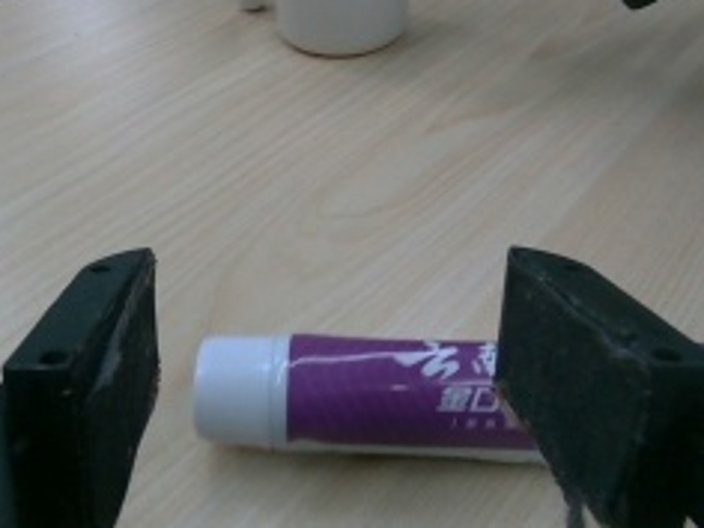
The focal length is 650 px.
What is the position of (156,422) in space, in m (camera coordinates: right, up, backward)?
(-0.056, -0.045, -0.181)

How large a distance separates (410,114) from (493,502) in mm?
180

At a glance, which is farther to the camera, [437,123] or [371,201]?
[437,123]

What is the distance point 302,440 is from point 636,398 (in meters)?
0.097

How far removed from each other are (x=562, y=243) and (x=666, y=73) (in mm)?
139

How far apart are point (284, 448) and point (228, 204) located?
11.9 cm

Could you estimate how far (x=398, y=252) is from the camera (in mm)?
230

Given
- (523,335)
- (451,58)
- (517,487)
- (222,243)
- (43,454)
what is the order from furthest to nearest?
(451,58) → (222,243) → (517,487) → (523,335) → (43,454)

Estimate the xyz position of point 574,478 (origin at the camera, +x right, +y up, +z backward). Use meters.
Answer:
(0.027, -0.027, -0.085)

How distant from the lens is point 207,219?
0.244 m

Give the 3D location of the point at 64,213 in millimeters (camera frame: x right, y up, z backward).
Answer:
(-115, 20, -247)

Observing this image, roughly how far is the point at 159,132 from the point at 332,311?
0.443 ft

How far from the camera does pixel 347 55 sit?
33.3 centimetres

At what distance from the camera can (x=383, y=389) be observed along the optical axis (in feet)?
0.500

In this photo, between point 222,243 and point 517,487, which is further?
point 222,243

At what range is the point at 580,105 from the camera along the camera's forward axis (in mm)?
298

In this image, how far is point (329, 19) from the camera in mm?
318

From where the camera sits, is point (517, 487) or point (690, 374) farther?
point (517, 487)

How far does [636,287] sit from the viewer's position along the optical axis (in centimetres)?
21.9

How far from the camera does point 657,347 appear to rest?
0.074 m

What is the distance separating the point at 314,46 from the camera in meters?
0.331

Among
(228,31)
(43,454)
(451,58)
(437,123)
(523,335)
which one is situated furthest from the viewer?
(228,31)

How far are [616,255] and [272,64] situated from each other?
19.3 cm
